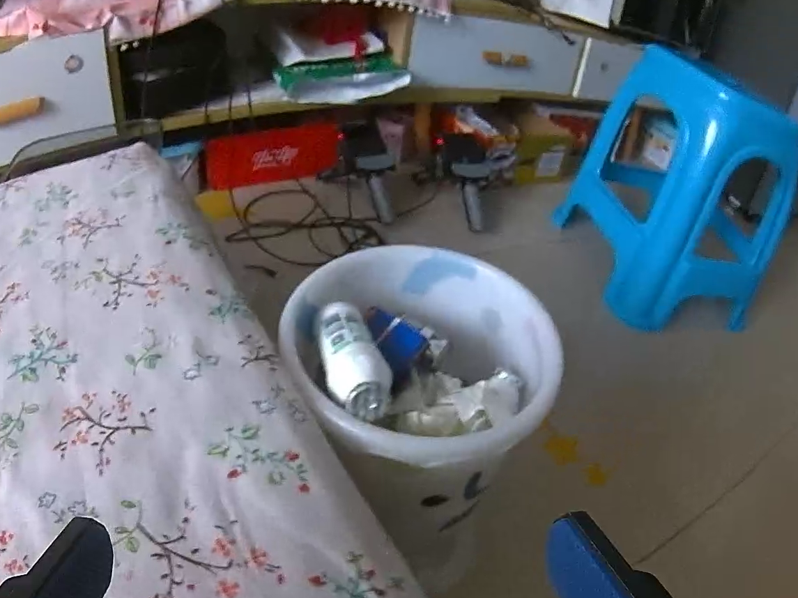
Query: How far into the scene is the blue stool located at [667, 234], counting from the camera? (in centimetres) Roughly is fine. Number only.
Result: 62
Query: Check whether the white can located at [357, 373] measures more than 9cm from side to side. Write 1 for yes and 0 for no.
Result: 0
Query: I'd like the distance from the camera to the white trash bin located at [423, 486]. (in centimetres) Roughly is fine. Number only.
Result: 29
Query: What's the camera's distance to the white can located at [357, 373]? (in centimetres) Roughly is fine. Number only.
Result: 30
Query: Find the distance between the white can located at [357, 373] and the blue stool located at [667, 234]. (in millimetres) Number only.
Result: 658
